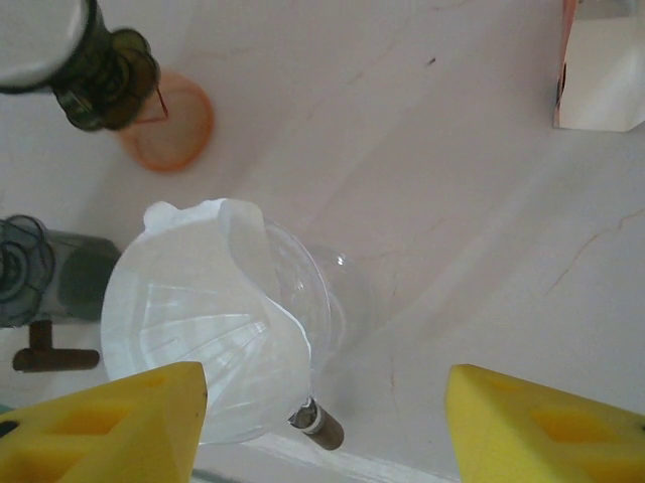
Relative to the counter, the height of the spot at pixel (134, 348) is 7 inches.
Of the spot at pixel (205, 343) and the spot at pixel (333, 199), the spot at pixel (333, 199) is lower.
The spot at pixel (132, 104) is 4 inches above the counter.
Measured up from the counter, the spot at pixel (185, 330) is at 7 inches.
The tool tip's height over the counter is 10 inches.
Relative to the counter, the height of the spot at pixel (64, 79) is 6 inches.
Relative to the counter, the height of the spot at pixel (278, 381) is 7 inches.
